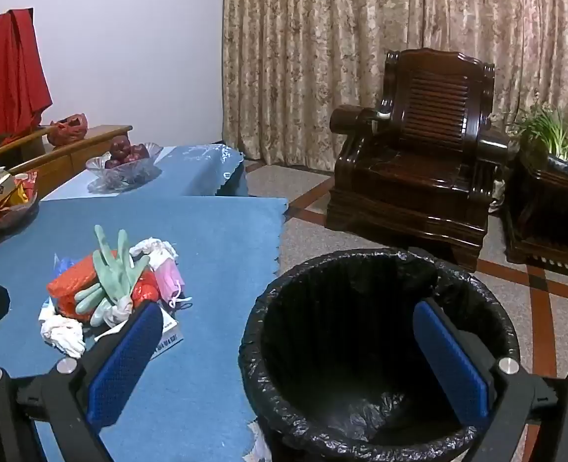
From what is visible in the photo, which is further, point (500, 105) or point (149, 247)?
point (500, 105)

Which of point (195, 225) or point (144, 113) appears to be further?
point (144, 113)

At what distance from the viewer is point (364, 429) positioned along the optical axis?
470mm

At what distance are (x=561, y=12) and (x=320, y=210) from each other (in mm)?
1626

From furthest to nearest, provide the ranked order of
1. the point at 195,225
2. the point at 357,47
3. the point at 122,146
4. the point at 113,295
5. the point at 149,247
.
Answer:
the point at 357,47, the point at 122,146, the point at 195,225, the point at 149,247, the point at 113,295

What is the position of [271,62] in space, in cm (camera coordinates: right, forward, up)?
(-8.4, 212.3, 105.0)

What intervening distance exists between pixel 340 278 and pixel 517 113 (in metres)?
1.577

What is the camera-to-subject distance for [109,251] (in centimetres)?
40.9

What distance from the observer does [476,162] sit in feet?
3.747

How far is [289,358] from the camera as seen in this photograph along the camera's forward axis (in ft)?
1.388

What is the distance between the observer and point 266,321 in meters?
0.362

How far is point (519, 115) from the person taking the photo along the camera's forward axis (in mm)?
1443

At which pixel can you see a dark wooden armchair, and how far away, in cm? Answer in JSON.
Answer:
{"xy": [416, 172], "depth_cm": 129.3}

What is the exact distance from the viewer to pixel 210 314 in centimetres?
41.0

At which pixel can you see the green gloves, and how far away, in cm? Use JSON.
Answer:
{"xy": [109, 277], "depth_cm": 38.5}

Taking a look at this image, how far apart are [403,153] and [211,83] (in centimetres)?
156.4

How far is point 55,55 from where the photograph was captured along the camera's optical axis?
4.862ft

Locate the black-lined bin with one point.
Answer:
(377, 433)

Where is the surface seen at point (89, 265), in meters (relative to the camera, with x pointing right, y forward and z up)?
(-0.243, 0.412, -0.042)

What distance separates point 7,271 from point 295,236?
1142mm
